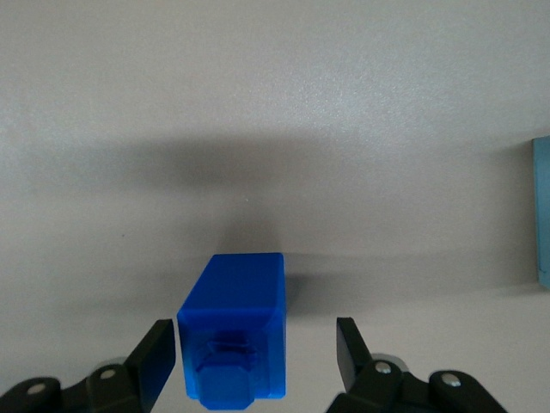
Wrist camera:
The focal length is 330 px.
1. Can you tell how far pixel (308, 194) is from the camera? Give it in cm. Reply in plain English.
19.7 centimetres or so.
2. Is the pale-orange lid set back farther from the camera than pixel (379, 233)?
This photo doesn't show any pale-orange lid.
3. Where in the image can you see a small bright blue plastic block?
(234, 325)
